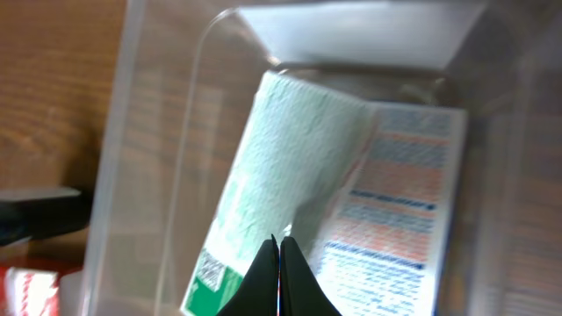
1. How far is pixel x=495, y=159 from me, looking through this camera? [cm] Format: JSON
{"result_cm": 14.3}
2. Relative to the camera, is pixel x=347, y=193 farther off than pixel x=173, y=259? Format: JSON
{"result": false}
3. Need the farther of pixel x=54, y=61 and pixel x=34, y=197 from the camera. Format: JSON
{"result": "pixel x=54, y=61"}
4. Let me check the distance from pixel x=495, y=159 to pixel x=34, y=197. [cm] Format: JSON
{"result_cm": 28.6}
